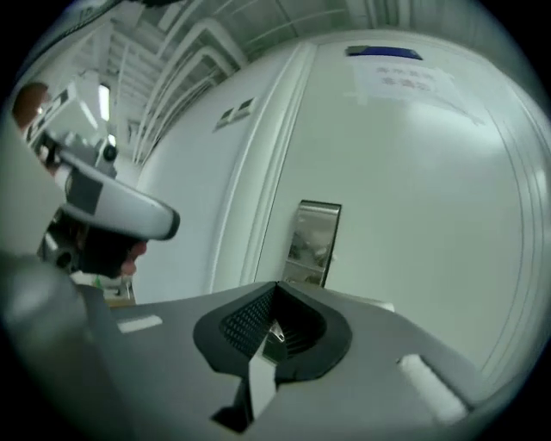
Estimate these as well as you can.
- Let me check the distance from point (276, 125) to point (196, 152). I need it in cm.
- 45.6 cm
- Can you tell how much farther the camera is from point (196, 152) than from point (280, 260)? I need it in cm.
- 29.5 cm
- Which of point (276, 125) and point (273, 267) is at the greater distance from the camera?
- point (276, 125)
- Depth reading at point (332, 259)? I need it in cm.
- 18.0 cm
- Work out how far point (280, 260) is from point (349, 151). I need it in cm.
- 22.8 cm
